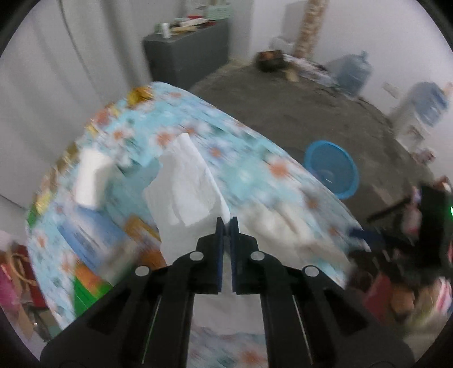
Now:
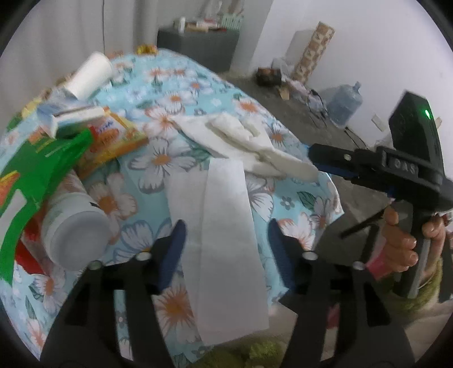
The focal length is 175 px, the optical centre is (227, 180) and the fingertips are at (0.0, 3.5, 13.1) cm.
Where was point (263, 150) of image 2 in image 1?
[305, 245]
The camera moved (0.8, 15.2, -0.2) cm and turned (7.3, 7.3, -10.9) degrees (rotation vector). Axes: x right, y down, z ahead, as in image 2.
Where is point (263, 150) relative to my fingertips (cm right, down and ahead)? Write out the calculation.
Same point in image 1: (305, 245)
Lens distortion: noticeable, but triangulation still works here
Without the rotation = (305, 245) rotated by (-7.3, -7.3, 10.9) degrees = (268, 280)
Shift in y = 280 - 150 = 130 px
Pixels from centre = 280 - 180 = 100 px
Depth = (focal length · move down - pixels from centre · move ahead) / shift = (175 · 15.2 - 100 · (-0.2)) / 130 = (2660 - (-20)) / 130 = 2680 / 130 = 20.6 cm
Right of the camera ≈ 4.4 cm
Down from the camera ≈ -3.6 cm
Offset = (right, down, depth) - fingertips = (4.4, -3.6, 20.6) - (0.0, 3.5, 13.1) = (4.4, -7.1, 7.5) cm
Is that point where the fingertips would close? no
